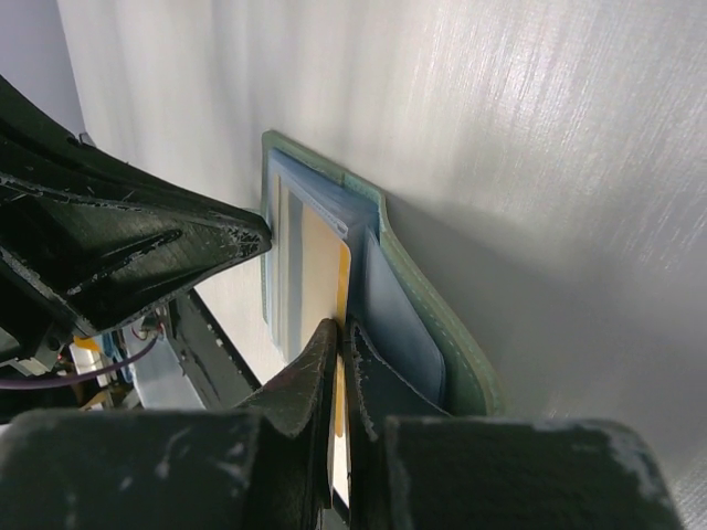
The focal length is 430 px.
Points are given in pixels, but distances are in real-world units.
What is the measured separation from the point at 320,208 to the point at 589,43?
0.083 metres

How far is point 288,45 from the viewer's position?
15.9 centimetres

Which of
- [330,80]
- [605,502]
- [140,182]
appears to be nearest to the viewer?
[605,502]

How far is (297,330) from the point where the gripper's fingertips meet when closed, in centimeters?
3.9

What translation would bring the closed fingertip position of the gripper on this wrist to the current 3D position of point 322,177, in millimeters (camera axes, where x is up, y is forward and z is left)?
(53, 5, 7)

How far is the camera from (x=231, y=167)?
0.753ft

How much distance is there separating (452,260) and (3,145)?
0.490 ft

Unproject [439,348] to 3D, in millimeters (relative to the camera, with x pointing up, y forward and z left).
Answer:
(-21, 115, -23)

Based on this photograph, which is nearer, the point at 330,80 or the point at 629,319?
the point at 629,319

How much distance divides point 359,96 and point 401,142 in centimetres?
2.3

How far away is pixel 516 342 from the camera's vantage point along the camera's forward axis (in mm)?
112

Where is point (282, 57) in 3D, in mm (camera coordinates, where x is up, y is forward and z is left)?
(81, 165, 27)

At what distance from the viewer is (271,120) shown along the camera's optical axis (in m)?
0.183

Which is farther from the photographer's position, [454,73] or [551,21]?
[454,73]

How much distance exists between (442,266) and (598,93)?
5.9 cm

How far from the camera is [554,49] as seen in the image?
3.39 inches

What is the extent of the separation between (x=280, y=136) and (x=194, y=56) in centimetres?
9.7

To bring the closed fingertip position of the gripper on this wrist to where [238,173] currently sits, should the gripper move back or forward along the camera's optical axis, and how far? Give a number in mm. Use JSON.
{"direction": "forward", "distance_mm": 76}

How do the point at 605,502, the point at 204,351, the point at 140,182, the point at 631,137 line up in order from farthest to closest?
1. the point at 204,351
2. the point at 140,182
3. the point at 631,137
4. the point at 605,502

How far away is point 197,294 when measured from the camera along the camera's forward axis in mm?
363

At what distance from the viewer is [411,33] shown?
0.113m

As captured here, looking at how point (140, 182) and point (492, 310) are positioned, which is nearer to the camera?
point (492, 310)

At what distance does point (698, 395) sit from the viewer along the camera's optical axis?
3.21 inches

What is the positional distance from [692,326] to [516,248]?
0.038 m

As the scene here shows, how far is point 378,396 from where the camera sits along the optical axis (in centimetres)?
8.2

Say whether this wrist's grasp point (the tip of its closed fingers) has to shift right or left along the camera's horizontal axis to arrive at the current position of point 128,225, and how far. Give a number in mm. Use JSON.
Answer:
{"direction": "left", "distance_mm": 82}

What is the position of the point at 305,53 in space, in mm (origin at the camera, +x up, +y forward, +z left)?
(76, 152, 17)
